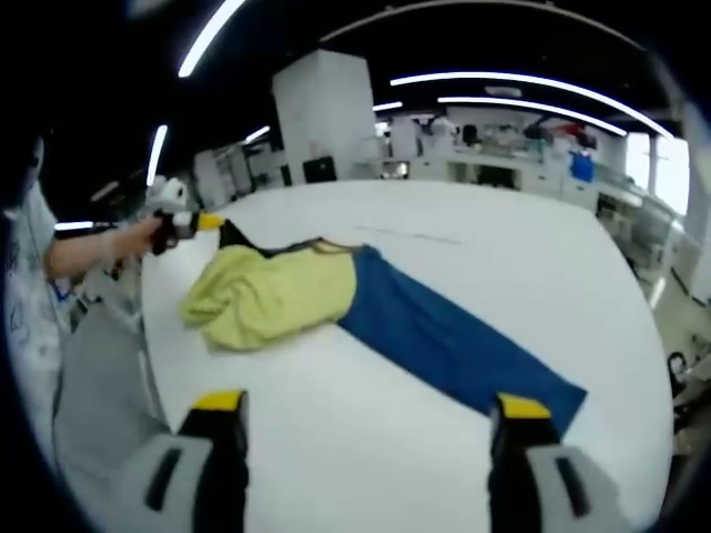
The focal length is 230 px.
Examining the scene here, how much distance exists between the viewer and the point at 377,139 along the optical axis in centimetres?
237.5

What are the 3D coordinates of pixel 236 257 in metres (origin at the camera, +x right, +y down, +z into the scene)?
(-0.231, -0.052, 0.367)

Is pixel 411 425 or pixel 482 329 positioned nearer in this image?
pixel 411 425

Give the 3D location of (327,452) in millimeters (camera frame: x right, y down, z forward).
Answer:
(-35, 151, 171)

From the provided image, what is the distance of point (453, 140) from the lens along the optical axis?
84.02 inches

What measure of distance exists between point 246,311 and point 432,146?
2529 mm

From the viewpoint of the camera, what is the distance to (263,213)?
985 millimetres

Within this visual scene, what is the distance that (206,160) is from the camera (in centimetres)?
391.2

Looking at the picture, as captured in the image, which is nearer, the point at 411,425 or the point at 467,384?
the point at 411,425

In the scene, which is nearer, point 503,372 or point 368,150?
point 503,372

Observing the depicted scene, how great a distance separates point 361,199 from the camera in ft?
2.826

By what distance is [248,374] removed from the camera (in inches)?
10.01

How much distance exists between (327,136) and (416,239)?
2727 millimetres

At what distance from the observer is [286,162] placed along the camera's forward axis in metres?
3.107

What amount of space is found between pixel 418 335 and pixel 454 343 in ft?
0.150

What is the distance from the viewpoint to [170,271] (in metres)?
0.632

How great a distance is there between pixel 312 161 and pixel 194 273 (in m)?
2.502

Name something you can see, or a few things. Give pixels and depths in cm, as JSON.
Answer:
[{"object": "white table", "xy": [532, 249], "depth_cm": 40.1}, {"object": "white pillar", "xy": [329, 117], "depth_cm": 230.2}]
